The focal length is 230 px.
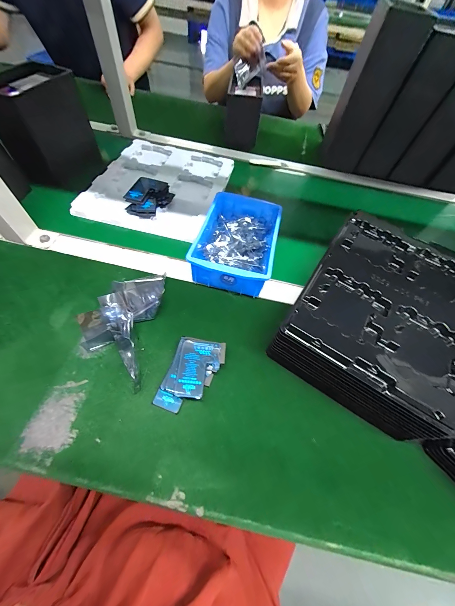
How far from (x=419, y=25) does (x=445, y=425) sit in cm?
69.9

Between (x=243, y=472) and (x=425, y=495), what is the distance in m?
0.219

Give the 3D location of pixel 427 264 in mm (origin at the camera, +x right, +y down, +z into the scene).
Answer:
(324, -62, 375)

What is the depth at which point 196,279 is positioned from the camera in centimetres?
39.6

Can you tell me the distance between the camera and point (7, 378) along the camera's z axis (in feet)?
0.982

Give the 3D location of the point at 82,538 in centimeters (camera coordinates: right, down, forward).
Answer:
(-13.5, 21.9, 21.4)

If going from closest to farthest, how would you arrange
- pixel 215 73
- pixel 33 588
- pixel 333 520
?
pixel 33 588 → pixel 333 520 → pixel 215 73

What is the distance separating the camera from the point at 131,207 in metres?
0.459

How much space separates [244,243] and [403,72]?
53.7 centimetres

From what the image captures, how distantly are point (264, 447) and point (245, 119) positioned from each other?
0.786 meters

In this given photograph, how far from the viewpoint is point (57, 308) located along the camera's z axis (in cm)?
35.6

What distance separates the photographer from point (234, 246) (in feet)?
1.326

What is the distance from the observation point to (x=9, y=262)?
40.0 cm

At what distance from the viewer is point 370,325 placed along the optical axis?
288 millimetres

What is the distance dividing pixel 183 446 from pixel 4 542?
0.156m

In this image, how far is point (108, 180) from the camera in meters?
0.527

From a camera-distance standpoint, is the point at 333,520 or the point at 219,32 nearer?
the point at 333,520

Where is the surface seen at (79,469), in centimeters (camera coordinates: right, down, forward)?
(-16.3, 18.3, 25.4)

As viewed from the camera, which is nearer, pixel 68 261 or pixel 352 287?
pixel 352 287

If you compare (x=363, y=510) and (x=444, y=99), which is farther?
(x=444, y=99)

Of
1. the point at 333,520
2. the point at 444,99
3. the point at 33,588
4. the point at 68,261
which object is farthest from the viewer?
the point at 444,99

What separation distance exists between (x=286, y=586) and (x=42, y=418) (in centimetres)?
92.5

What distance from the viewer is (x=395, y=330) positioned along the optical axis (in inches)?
11.27
